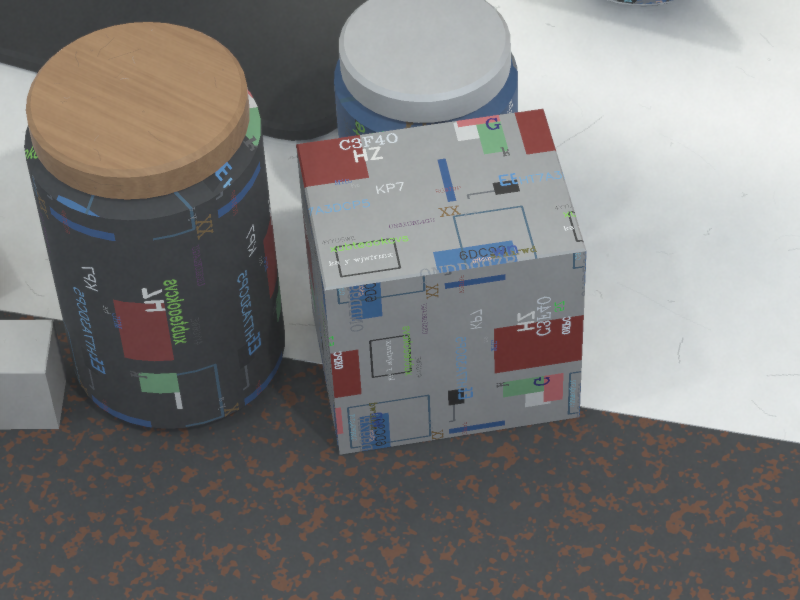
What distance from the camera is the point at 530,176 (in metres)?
0.836

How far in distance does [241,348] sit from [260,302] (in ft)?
0.064

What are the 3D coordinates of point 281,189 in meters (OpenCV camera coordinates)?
(-0.051, -0.048, 0.974)

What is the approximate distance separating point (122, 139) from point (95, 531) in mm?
162

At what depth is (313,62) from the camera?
1.010 meters

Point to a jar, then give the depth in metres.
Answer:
[157,222], 0.794 metres

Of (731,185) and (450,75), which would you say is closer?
(450,75)

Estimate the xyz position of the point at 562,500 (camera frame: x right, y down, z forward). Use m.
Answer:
(0.062, 0.077, 0.862)

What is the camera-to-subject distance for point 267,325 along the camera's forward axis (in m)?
0.874

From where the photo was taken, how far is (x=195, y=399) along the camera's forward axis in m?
0.871

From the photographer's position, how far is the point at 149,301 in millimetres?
825

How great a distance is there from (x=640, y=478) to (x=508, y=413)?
57 millimetres

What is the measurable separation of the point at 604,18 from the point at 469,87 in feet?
0.655

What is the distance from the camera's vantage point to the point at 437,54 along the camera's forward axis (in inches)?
34.14

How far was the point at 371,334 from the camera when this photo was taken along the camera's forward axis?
2.713 ft

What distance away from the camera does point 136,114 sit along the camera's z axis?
0.798 metres

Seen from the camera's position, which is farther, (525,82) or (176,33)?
(525,82)

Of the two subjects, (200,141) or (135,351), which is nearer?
(200,141)
